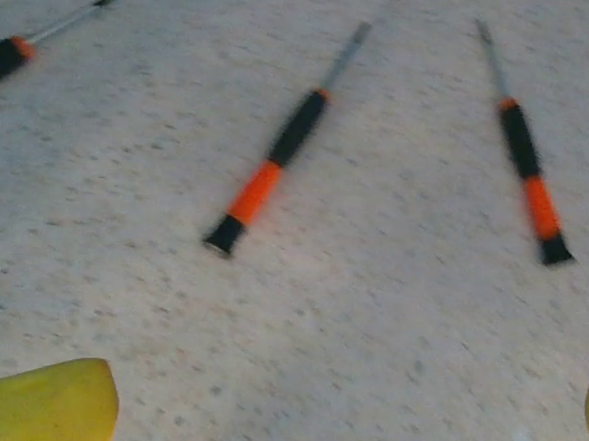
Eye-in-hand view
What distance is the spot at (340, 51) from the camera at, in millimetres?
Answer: Roughly 265 millimetres from the viewpoint.
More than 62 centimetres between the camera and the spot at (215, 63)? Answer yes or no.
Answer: No
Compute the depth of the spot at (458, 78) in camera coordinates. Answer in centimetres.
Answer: 27 centimetres from the camera.
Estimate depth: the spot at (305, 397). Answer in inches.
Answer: About 9 inches from the camera.
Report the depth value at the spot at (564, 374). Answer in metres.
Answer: Depth: 0.25 metres.
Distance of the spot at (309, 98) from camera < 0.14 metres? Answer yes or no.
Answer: No
